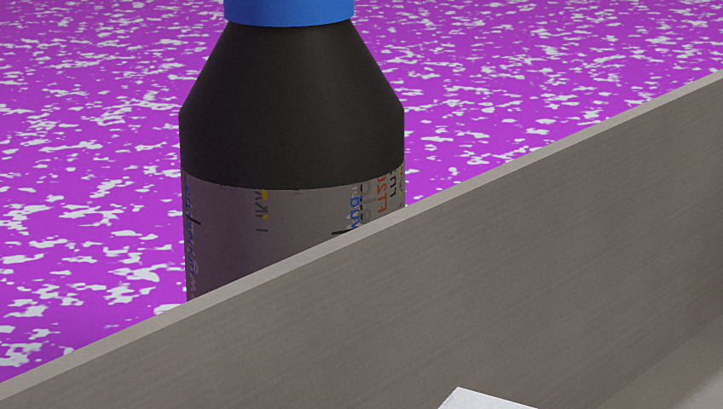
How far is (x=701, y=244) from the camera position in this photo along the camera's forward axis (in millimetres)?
420

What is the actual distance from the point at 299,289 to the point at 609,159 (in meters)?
0.119

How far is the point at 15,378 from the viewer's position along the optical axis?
0.224 metres

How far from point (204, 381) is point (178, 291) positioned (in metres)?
0.222

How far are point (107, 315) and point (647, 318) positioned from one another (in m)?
0.161

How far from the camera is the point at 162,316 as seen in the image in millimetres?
248

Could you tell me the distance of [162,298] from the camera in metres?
0.468

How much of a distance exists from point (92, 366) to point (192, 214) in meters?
0.121

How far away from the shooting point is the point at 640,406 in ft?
1.254

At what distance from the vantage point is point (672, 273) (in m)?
0.407

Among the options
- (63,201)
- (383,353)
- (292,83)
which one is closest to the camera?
(383,353)

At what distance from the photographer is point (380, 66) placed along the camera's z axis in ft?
2.598

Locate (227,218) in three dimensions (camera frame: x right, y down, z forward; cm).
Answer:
(-3.0, 0.3, 34.1)

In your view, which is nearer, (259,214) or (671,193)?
(259,214)

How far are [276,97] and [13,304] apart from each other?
0.545 feet

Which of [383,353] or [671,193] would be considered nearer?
[383,353]

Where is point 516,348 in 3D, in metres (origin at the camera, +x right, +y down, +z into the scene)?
(0.035, 0.032, 0.342)

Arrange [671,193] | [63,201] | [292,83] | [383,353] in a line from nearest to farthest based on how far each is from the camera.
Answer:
[383,353], [292,83], [671,193], [63,201]

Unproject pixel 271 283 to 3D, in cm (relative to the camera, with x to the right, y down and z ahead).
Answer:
(-1.6, 1.4, 26.4)

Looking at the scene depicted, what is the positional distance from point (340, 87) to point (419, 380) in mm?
70

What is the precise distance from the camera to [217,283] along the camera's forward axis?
348mm

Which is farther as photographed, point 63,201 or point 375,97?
point 63,201

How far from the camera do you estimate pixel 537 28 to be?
0.887m
